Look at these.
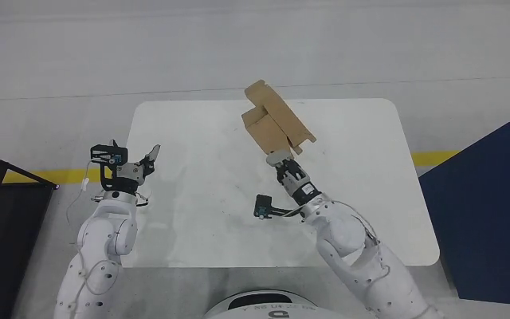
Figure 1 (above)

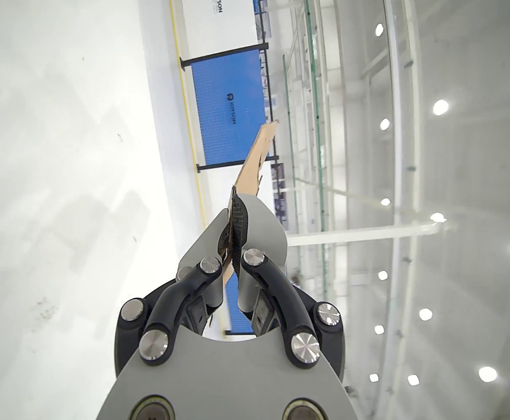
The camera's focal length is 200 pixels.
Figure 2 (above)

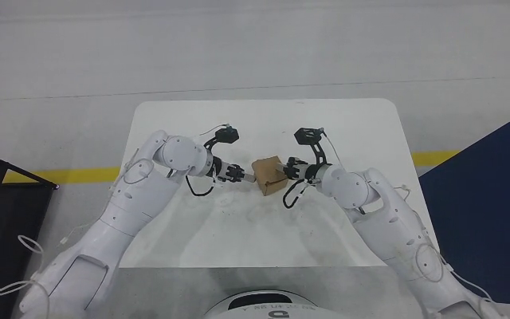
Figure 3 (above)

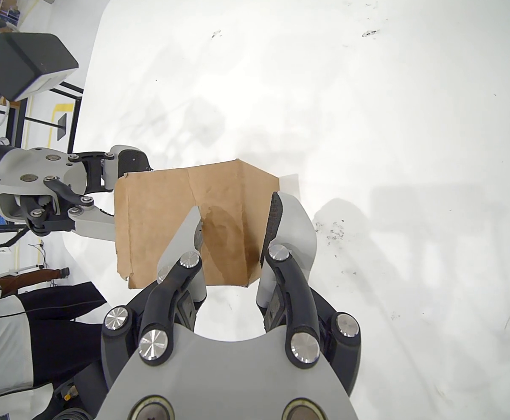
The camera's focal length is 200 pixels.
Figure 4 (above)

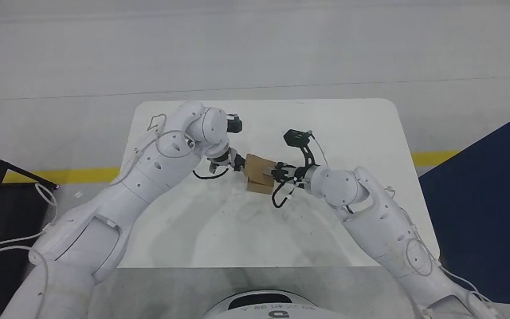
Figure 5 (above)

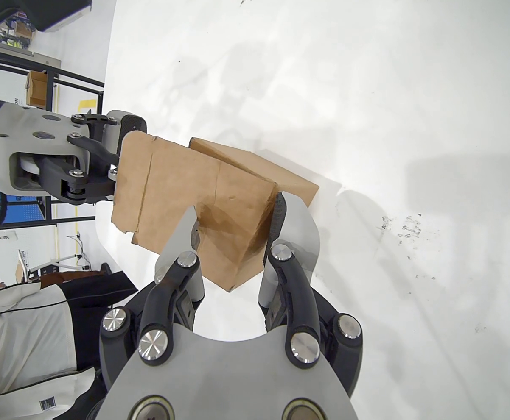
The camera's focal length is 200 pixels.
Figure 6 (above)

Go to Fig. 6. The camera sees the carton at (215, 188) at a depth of 11.6 centimeters.
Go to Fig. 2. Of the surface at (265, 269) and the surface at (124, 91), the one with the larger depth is the surface at (124, 91).
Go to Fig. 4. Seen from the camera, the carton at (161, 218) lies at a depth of 13.0 centimeters.
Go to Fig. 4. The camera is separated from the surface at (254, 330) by 21.0 centimeters.
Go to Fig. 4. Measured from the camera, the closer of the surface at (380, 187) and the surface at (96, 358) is the surface at (380, 187).
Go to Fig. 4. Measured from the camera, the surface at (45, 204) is 14.0 centimeters away.
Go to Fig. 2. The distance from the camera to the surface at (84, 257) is 22.4 centimeters.
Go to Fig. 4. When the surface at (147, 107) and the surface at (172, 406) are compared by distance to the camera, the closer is the surface at (172, 406).
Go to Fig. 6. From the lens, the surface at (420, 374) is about 14.2 centimeters away.
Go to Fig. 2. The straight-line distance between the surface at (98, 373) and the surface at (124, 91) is 42.0 centimeters.
